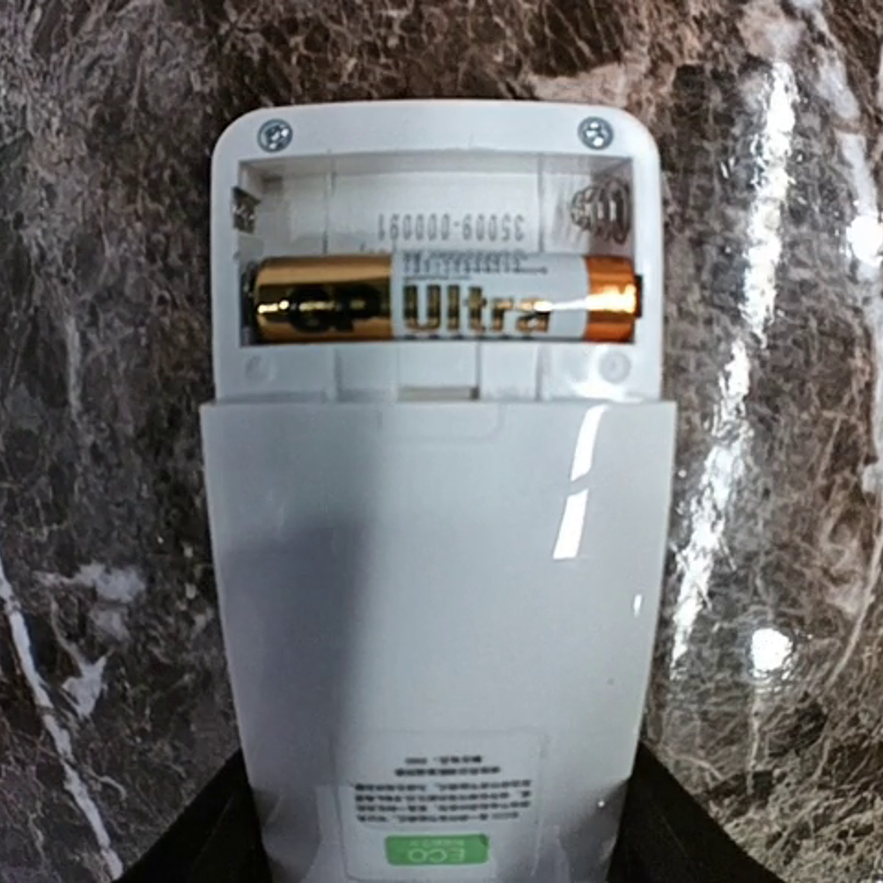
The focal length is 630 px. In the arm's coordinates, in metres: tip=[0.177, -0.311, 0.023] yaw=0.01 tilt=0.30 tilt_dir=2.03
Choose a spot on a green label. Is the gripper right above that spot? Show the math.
Green label: at (468, 847)
Where the gripper would land: (441, 778)
Gap right in the picture ≈ 0.005 m
Gap up in the picture ≈ 0.000 m
Picture right, in the arm's axes = (cos(yaw), sin(yaw)) = (cos(0.01), sin(0.01)) = (1.000, 0.010)
Picture up, in the arm's axes = (-sin(yaw), cos(yaw)) = (-0.010, 1.000)
Move = gap right × picture right + gap up × picture up = 0.005 × (1.000, 0.010) + 0.000 × (-0.010, 1.000) = (0.005, 0.000) m
New position = tip + move = (0.177, -0.311) + (0.005, 0.000) = (0.182, -0.311) m
Distance to move = √(0.005² + 0.000²) = 0.005 m
Lined up (within 0.02 m)? 0.005 < 0.02, so yes
